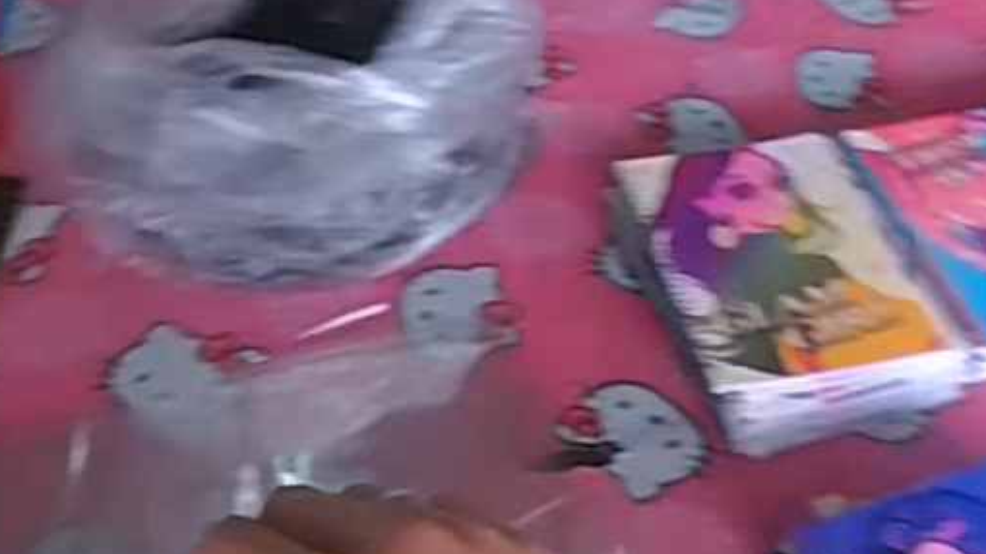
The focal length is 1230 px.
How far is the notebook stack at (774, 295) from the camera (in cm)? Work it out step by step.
Edge pixels: (612, 167), (973, 380)
Real span ≈ 26.6 cm
Span in pixels = √((973 − 612)² + (380 − 167)²) = 419 px
Depth = focal length × real span / span in pixels = 1230 × 26.6 / 419 = 78.1 cm
